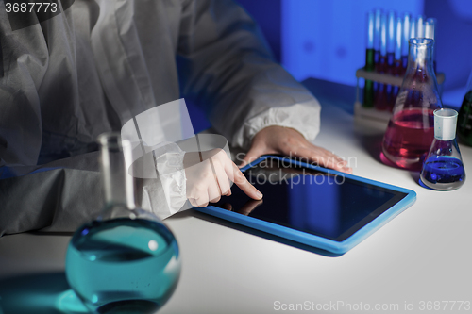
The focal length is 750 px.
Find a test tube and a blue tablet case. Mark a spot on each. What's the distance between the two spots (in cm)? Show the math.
Test tube: at (390, 57), depth ≈ 122.1 cm
Blue tablet case: at (311, 237), depth ≈ 89.3 cm
Gap in the image plane ≈ 30.5 cm
Depth gap = 122.1 - 89.3 = 32.8 cm
Straight-line distance = sqrt(gap in the image plane^2 + depth gap^2) = sqrt(30.5^2 + 32.8^2) = 44.8 cm
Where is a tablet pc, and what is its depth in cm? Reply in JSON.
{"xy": [312, 203], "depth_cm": 96.9}
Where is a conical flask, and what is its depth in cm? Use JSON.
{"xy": [413, 109], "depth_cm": 106.3}
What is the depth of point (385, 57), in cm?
122.6
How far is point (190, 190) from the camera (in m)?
0.957
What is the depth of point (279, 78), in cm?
123.7
